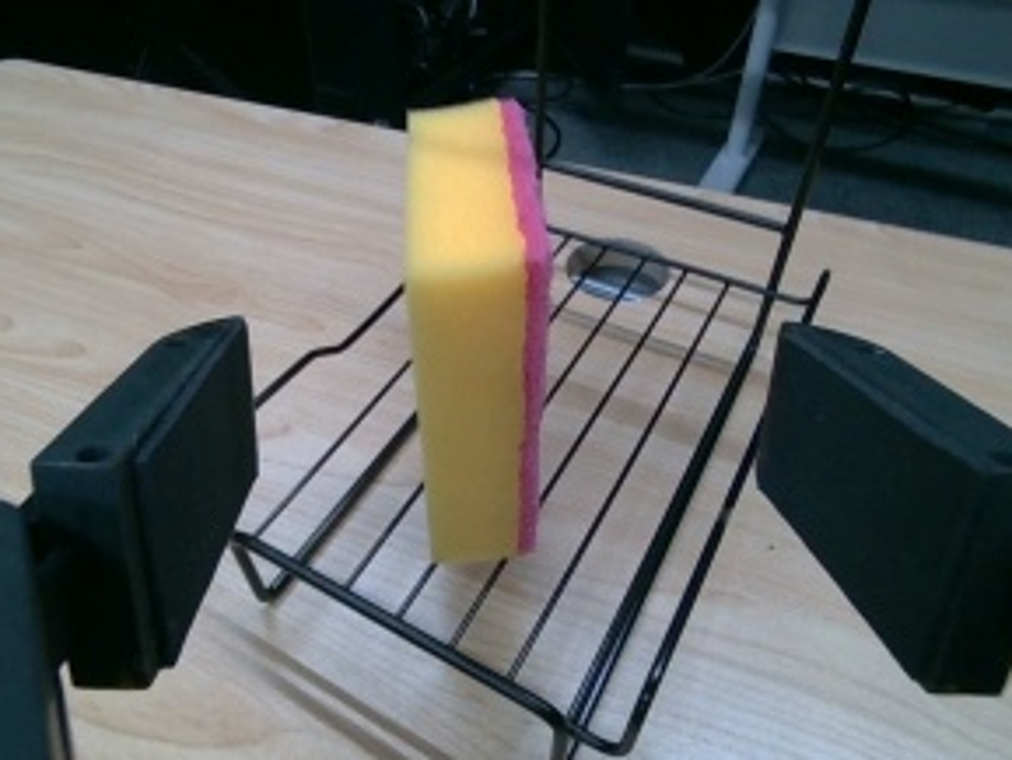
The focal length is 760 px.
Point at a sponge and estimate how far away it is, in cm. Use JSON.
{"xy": [477, 218], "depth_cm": 15.8}
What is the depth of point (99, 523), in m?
0.066
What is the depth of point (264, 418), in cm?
31.6
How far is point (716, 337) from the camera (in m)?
0.333
